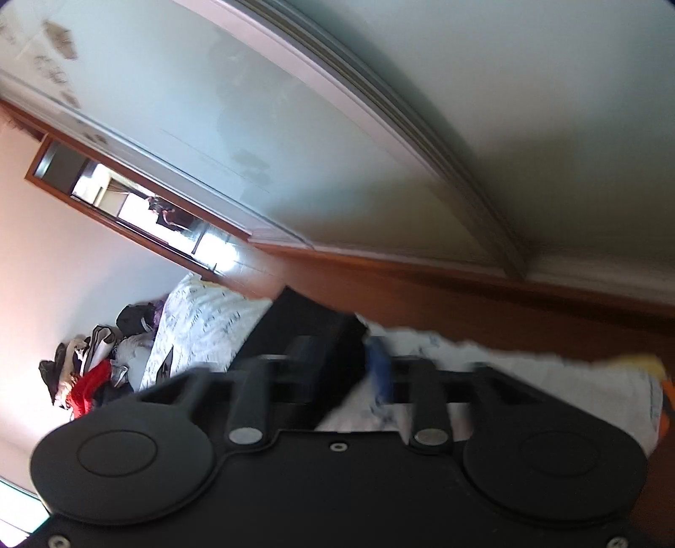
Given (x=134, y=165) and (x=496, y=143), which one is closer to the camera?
(x=496, y=143)

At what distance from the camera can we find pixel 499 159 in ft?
1.062

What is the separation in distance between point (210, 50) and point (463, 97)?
284mm

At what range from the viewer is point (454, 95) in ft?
0.838

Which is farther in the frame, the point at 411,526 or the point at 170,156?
the point at 170,156

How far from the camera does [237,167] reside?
25.34 inches

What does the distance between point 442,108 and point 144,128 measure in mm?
680

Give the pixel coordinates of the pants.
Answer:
(304, 325)

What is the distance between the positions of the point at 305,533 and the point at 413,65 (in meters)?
0.318

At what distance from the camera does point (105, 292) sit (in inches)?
81.84

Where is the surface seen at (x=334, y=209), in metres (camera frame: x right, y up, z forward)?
(-0.018, 0.152, 0.703)

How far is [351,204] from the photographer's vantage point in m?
0.624

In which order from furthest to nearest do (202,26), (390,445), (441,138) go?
(441,138), (202,26), (390,445)

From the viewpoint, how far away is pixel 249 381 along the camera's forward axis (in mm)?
79

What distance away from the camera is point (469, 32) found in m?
0.174

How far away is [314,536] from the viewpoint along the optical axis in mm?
33

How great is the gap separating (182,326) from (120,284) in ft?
7.440

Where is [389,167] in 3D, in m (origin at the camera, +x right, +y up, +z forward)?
(0.065, 0.149, 0.411)
